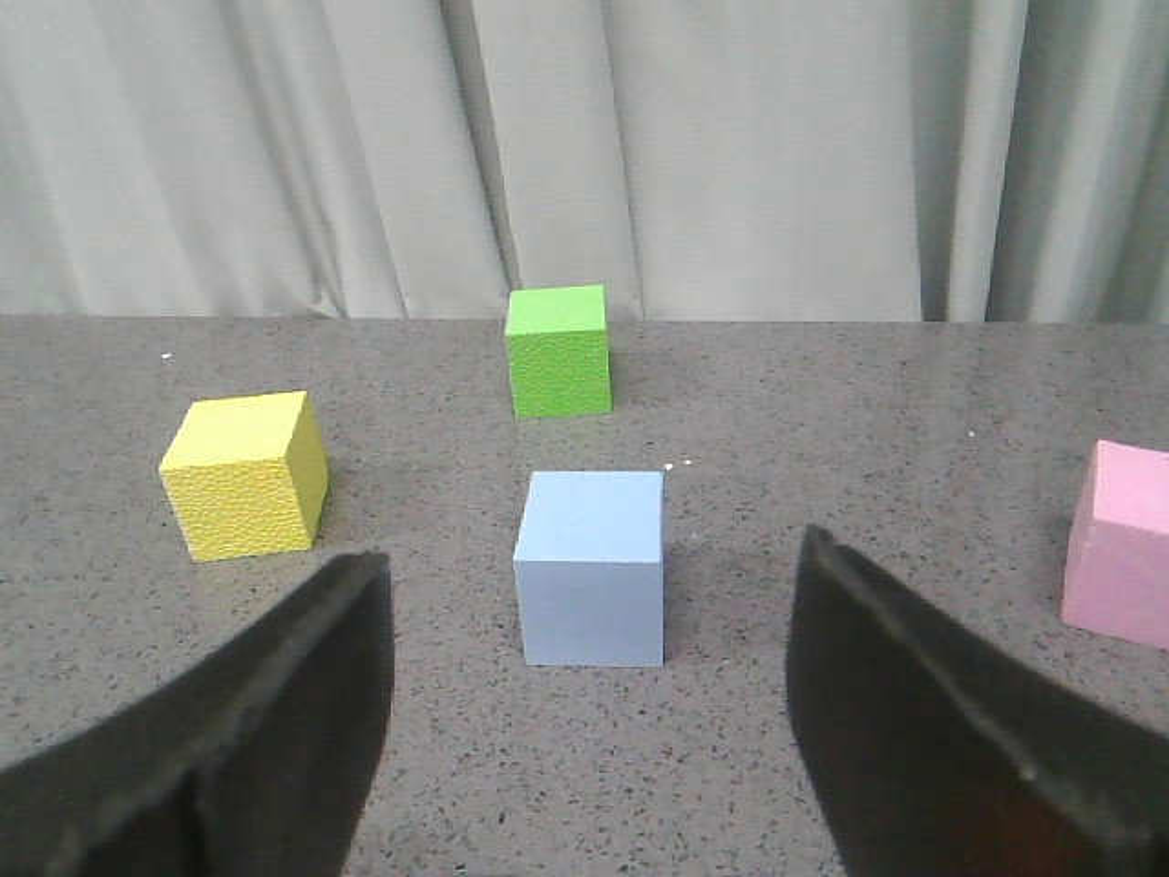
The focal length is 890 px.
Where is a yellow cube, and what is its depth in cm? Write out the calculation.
Location: (247, 475)
Edges: (163, 485), (328, 467)
Apparent size = sqrt((328 - 163)**2 + (485 - 467)**2) = 166 px
True size ~ 8.7 cm
Depth = focal length * true size / apparent size = 890 * 8.7 / 166 = 46.6 cm
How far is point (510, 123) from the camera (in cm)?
59.2
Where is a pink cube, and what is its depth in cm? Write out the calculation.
Location: (1124, 569)
Edges: (1115, 443), (1115, 636)
Apparent size = 636 - 443 = 193 px
True size ~ 8.2 cm
Depth = focal length * true size / apparent size = 890 * 8.2 / 193 = 37.8 cm
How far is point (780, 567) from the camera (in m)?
0.433
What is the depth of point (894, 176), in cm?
58.7
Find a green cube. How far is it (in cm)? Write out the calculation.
Location: (558, 351)
Edges: (553, 289), (562, 415)
Apparent size = sqrt((562 - 553)**2 + (415 - 289)**2) = 126 px
True size ~ 8.0 cm
Depth = focal length * true size / apparent size = 890 * 8.0 / 126 = 56.5 cm
